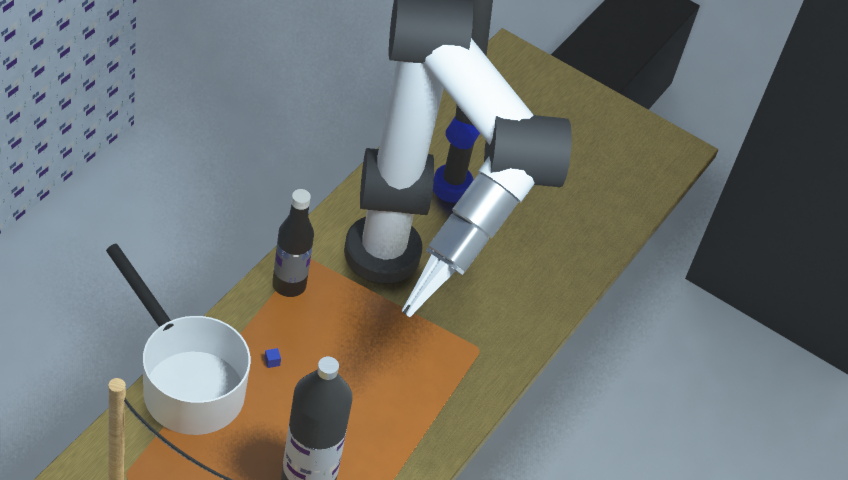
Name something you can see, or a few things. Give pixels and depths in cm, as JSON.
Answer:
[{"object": "pot", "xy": [189, 365], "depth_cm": 272.7}]

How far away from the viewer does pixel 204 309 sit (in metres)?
3.916

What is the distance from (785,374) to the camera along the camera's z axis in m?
4.049

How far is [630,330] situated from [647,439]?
31.8 cm

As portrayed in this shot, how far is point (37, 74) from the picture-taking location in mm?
3733

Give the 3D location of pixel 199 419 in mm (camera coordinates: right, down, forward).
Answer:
(-355, 284, 2612)

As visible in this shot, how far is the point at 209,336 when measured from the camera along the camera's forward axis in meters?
2.715

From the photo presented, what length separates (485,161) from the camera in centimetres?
247.3

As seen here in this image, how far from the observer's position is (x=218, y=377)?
2.720m

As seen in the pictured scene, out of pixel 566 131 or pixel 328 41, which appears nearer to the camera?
pixel 566 131

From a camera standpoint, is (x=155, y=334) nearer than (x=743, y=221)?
Yes

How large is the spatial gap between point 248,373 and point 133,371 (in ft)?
3.939

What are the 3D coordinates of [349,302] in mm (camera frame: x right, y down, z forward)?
(-129, 109, 2866)

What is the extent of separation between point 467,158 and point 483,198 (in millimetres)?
552

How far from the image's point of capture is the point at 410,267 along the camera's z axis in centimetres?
289.8

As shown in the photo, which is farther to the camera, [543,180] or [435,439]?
[435,439]

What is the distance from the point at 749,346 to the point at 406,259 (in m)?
1.470

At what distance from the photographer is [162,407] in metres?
2.609
